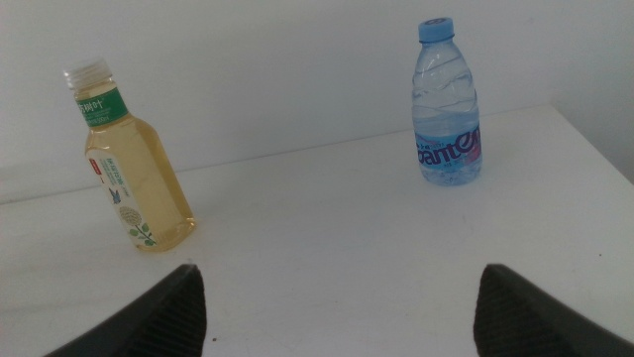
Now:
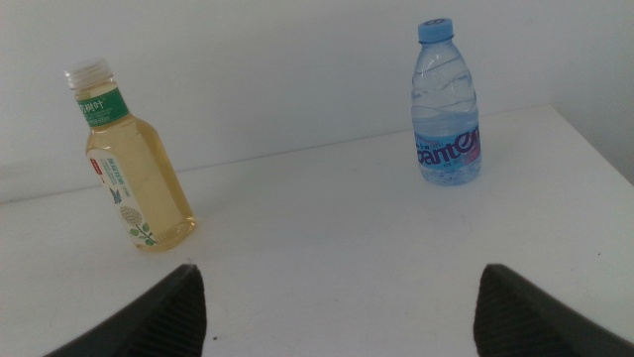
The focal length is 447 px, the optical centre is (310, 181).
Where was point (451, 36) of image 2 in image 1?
[451, 35]
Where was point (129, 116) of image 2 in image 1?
[128, 116]
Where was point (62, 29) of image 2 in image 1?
[62, 28]
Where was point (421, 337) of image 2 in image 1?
[422, 339]
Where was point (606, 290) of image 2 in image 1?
[608, 291]
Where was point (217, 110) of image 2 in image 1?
[217, 110]
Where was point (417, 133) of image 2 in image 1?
[417, 133]
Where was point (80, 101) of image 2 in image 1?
[79, 101]
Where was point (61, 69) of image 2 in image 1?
[60, 69]
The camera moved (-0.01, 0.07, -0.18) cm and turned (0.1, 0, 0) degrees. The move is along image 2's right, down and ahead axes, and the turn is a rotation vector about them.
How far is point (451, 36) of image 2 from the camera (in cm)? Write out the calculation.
Same point in image 1: (451, 35)
Lens distortion: small
Corrected for the turn = (451, 35) rotated by (-0.1, 0, 0) degrees = (451, 36)
Shift in x = 451 - 451 = 0 px, too small to triangulate
Depth ~ 41.5 cm
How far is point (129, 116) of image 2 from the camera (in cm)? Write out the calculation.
Same point in image 1: (128, 116)
Lens distortion: small
Corrected for the turn = (128, 116) rotated by (-0.1, 0, 0) degrees = (128, 117)
Shift in x = 128 - 129 = -1 px, too small to triangulate
Depth ~ 45.1 cm
